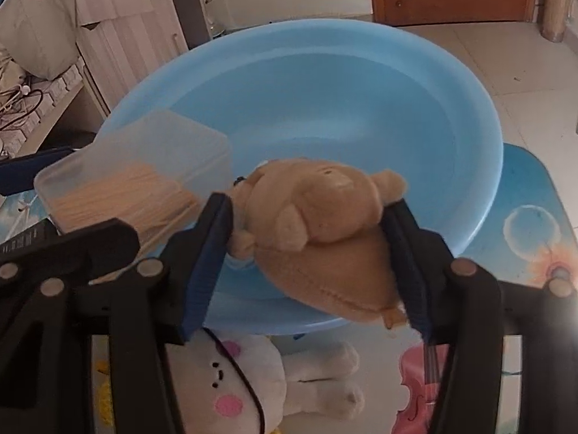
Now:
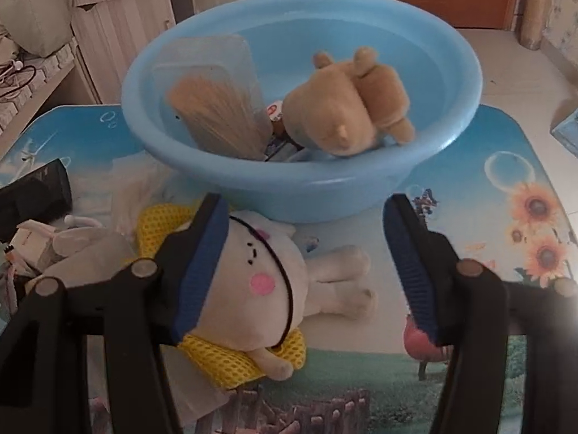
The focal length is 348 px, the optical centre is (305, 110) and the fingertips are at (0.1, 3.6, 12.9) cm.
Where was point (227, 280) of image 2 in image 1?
[194, 401]
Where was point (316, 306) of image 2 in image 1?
[296, 406]
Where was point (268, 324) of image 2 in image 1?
out of view
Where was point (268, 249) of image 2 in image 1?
[236, 369]
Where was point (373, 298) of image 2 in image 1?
[358, 403]
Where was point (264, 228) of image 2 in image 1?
[236, 338]
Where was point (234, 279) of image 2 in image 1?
[200, 399]
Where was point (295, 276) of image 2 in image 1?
[268, 393]
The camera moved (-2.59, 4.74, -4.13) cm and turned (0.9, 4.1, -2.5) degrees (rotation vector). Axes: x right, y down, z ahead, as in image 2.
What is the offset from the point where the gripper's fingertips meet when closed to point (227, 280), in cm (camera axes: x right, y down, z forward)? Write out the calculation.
In image 1: (194, 401)
Lens distortion: too large to triangulate
Estimated depth ≈ 13.7 cm
Right of the camera ≈ -3.4 cm
Down from the camera ≈ 7.5 cm
From the fingertips = (right, down, depth) − fingertips = (-3.4, 7.5, 13.7) − (0.1, 3.6, 12.9) = (-3.5, 3.9, 0.8) cm
Would the fingertips close on that exact spot? no
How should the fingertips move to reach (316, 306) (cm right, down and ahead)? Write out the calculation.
In image 1: (296, 406)
Lens distortion: too large to triangulate
Estimated depth ≈ 17.2 cm
Right of the camera ≈ 0.6 cm
Down from the camera ≈ 10.9 cm
From the fingertips = (right, down, depth) − fingertips = (0.6, 10.9, 17.2) − (0.1, 3.6, 12.9) = (0.5, 7.3, 4.3) cm
Would the fingertips close on that exact spot? no
